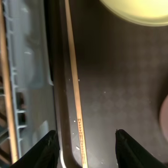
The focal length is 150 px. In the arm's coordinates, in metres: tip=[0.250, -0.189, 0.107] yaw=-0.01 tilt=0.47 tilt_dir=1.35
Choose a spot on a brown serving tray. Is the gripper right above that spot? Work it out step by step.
Brown serving tray: pixel (121, 93)
Going straight down, the gripper lands at: (75, 109)
Offset right in the picture ~ 0.065 m
Offset up in the picture ~ 0.022 m
Picture right, in the arm's axes = (cos(yaw), sin(yaw)) = (cos(-0.01), sin(-0.01)) = (1.000, -0.010)
Picture up, in the arm's axes = (-sin(yaw), cos(yaw)) = (0.010, 1.000)
Move = offset right * picture right + offset up * picture up = 0.065 * (1.000, -0.010) + 0.022 * (0.010, 1.000) = (0.065, 0.021) m
Target = tip + move = (0.250, -0.189) + (0.065, 0.021) = (0.315, -0.168) m
Length of the move = sqrt(0.065**2 + 0.021**2) = 0.068 m
Lined up (within 0.02 m)? 0.068 >= 0.02, so no
